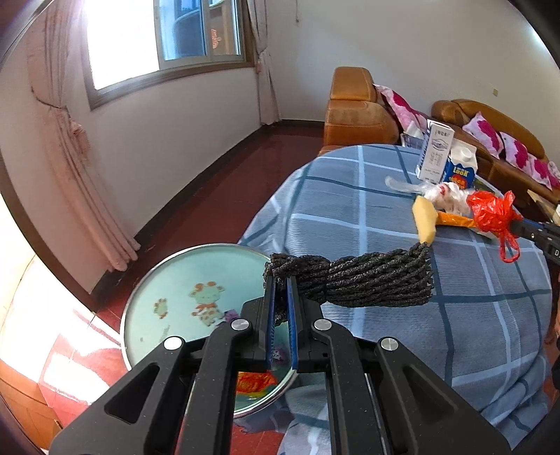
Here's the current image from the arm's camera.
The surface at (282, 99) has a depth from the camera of two hundred twenty-seven centimetres.
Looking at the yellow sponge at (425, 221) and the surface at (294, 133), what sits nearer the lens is the yellow sponge at (425, 221).
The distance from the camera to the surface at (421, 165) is thirty-seven centimetres.
